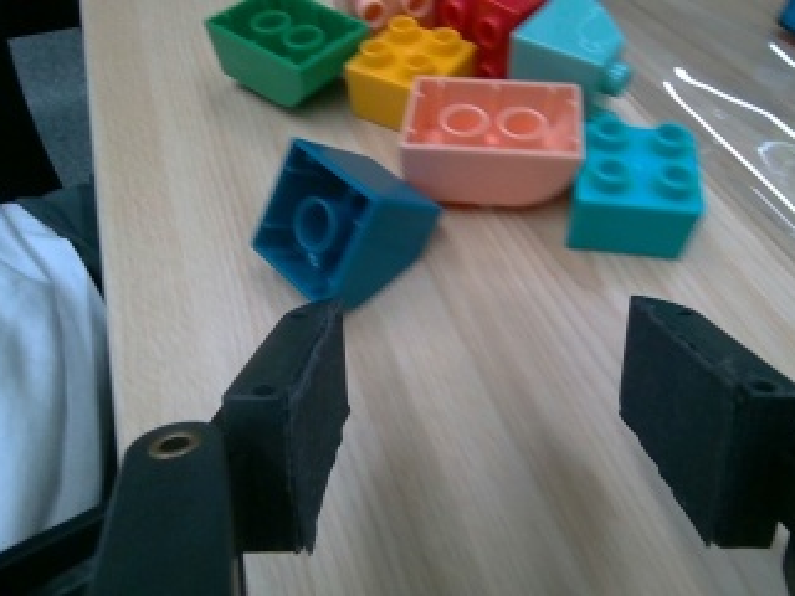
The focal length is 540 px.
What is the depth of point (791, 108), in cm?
18.3
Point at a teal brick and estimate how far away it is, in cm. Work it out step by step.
Pixel: (639, 192)
Edge pixels: (577, 178), (702, 193)
Apparent size = √((702 - 577)² + (193 - 178)²) = 126 px
Real size ≈ 3.2 cm
Distance = focal length × real size / apparent size = 540 × 3.2 / 126 = 13.7 cm
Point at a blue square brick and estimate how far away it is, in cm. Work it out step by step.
Pixel: (346, 229)
Edge pixels: (268, 201), (414, 258)
Apparent size = √((414 - 268)² + (258 - 201)²) = 157 px
Real size ≈ 4.0 cm
Distance = focal length × real size / apparent size = 540 × 4.0 / 157 = 13.8 cm
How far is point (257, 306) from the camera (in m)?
0.143
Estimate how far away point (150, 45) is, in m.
0.217
